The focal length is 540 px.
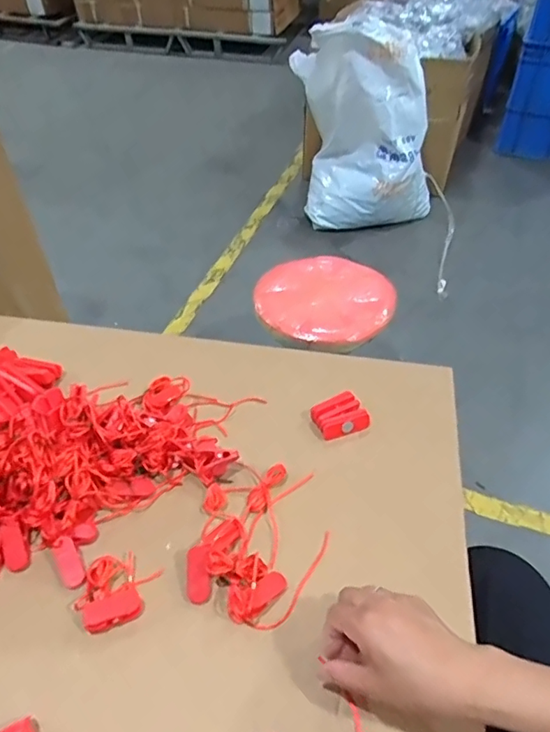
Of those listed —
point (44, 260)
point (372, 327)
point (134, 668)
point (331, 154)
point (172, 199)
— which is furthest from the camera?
point (172, 199)

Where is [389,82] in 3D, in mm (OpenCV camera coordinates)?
(316, -786, 1490)

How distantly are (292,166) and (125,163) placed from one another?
647 mm

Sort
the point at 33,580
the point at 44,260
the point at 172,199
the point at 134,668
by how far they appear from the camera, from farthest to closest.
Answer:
the point at 172,199 → the point at 44,260 → the point at 33,580 → the point at 134,668

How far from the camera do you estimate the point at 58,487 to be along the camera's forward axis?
0.54 m

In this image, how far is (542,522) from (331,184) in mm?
1147

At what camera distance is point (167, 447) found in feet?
1.93

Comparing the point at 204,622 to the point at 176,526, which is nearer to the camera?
the point at 204,622

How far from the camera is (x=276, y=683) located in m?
0.46

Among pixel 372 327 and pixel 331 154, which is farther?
pixel 331 154

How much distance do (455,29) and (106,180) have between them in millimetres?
1344

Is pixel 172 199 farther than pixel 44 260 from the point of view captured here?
Yes

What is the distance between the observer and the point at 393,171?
63.29 inches

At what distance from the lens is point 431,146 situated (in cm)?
186.0

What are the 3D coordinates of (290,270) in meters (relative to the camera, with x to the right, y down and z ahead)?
(0.031, -0.196, 1.105)

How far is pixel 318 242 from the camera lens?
5.679ft

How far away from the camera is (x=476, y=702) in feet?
1.20

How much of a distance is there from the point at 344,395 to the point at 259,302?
46.0 centimetres

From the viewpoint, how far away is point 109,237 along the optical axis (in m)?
1.86

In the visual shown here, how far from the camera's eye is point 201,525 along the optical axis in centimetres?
55.5

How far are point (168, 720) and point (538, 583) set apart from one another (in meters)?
0.39

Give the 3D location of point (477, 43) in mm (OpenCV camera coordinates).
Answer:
(664, -1057, 1760)

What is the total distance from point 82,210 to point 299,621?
1.81 metres
